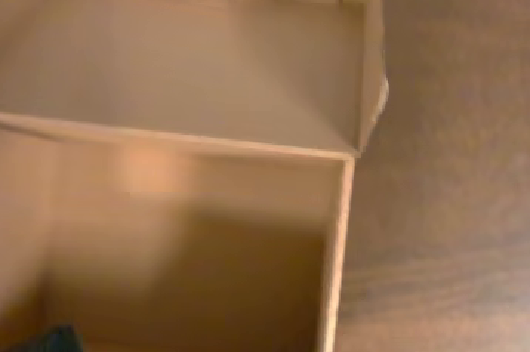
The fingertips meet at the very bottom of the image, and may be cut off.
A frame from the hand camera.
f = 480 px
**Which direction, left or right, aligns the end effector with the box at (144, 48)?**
Left.

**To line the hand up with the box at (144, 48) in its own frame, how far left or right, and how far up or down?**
Left by 96 millimeters, then up by 20 millimeters.

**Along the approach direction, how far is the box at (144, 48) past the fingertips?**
~193 millimeters.

